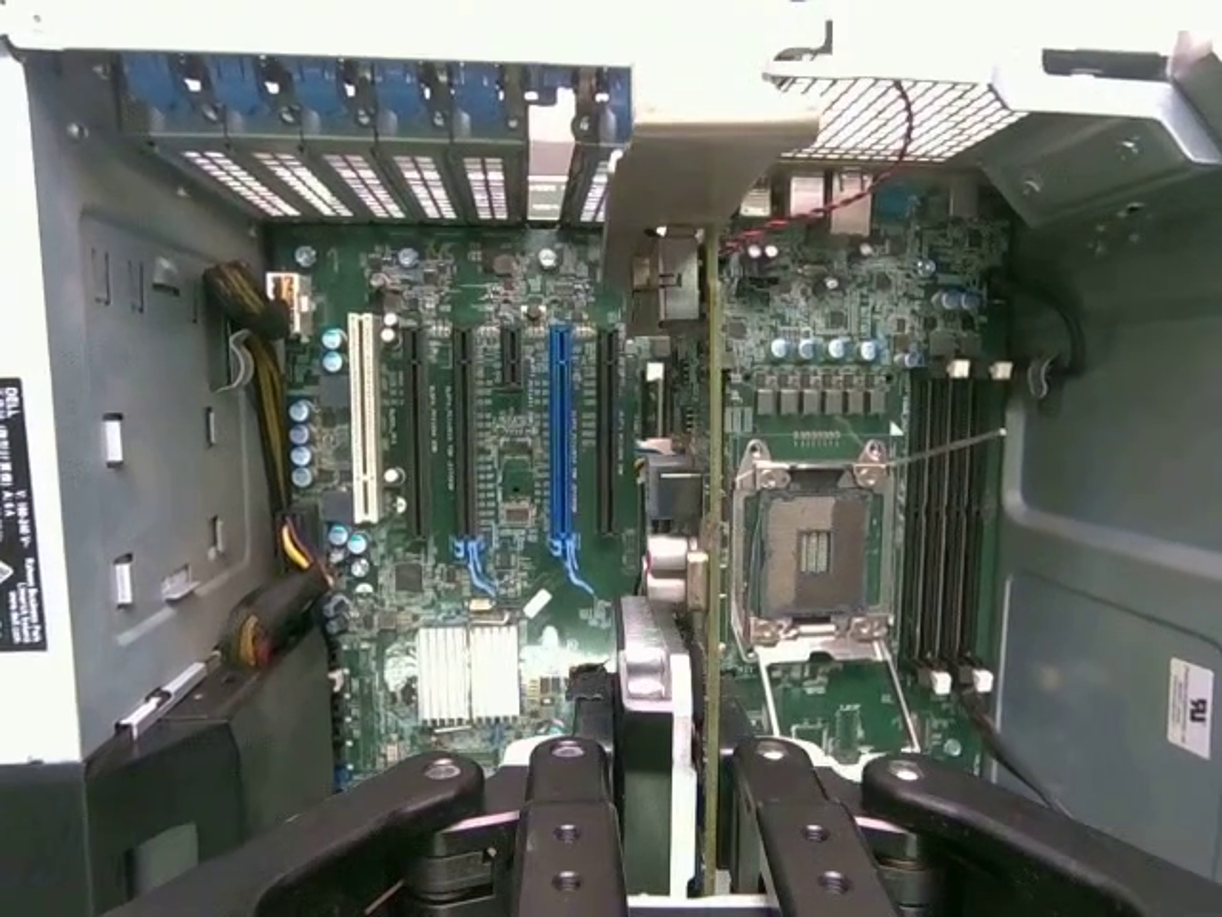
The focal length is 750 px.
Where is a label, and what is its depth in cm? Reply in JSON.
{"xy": [1190, 696], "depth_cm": 25.4}
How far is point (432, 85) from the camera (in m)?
0.205
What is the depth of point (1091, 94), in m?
0.202
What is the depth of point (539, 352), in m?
0.324
